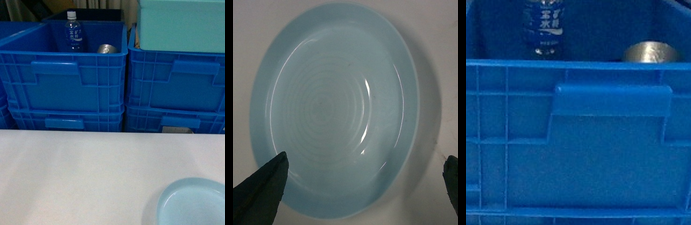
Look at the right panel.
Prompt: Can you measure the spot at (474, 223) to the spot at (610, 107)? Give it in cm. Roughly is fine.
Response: 19

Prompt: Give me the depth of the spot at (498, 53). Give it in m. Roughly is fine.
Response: 0.81

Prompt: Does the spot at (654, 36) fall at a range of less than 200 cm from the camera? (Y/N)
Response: Y

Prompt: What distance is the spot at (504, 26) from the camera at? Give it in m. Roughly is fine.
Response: 0.79

